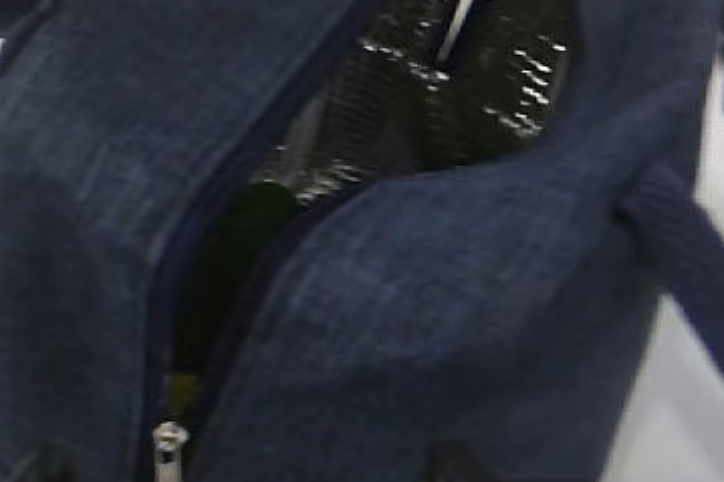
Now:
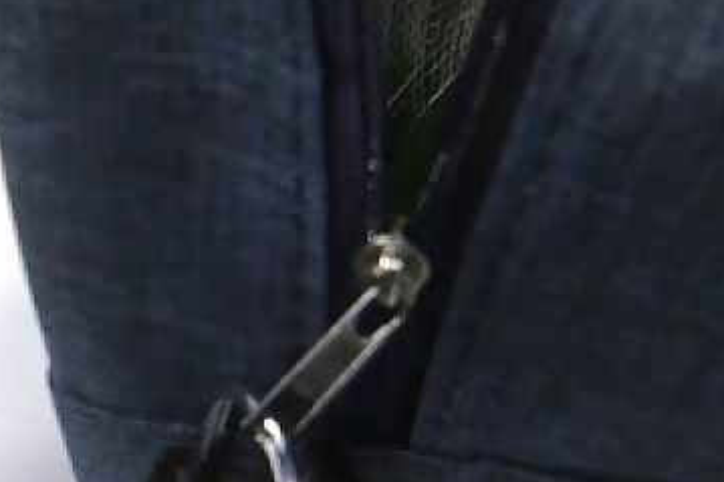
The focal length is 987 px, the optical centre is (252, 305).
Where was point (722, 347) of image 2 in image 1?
[305, 471]
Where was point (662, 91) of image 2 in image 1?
[276, 386]
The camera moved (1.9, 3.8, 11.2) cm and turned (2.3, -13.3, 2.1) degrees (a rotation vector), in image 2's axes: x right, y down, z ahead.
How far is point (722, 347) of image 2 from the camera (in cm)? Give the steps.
Match in image 1: (305, 471)
Lens distortion: small
Without the rotation = (305, 471) rotated by (-2.3, 13.3, -2.1) degrees = (551, 514)
Disparity in x = 551 - 722 = -171 px
Pixels from centre = 551 - 252 = 299 px
Depth = (focal length * move right - pixels from centre * move ahead) / disparity = (987 * 1.9 - 299 * 11.2) / (-171) = (1875.3 - 3348.8) / (-171) = -1473.5 / (-171) = 8.6 cm
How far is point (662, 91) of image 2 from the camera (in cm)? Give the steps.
Match in image 1: (276, 386)
Lens distortion: small
Without the rotation = (276, 386) rotated by (-2.3, 13.3, -2.1) degrees = (515, 424)
Disparity in y = 424 - 91 = 333 px
Pixels from centre = 424 - 305 = 119 px
Depth = (focal length * move down - pixels from centre * move ahead) / disparity = (987 * 3.8 - 119 * 11.2) / 333 = (3750.6 - 1332.8) / 333 = 2417.8 / 333 = 7.3 cm
